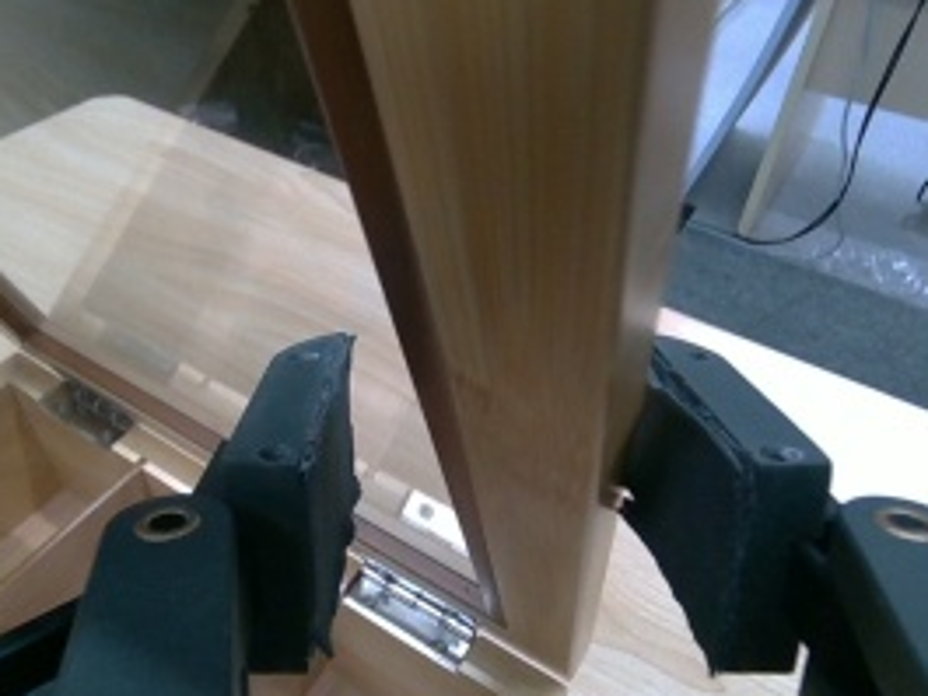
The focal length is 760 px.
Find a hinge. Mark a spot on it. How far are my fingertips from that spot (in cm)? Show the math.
Where the fingertips would meet: pixel (489, 393), depth ≈ 11.2 cm
Hinge: pixel (390, 599), depth ≈ 21.7 cm
Ahead = object depth - fingertip depth = 21.7 - 11.2 = 10.5 cm
Right of the fingertips ≈ -2.0 cm
Down from the fingertips ≈ 6.5 cm
Distance = sqrt(ahead^2 + right^2 + down^2) = sqrt(10.5^2 + (-2.0)^2 + 6.5^2) = 12.5 cm
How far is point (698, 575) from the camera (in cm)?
8.0
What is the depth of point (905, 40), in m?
1.224
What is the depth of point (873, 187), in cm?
177.8
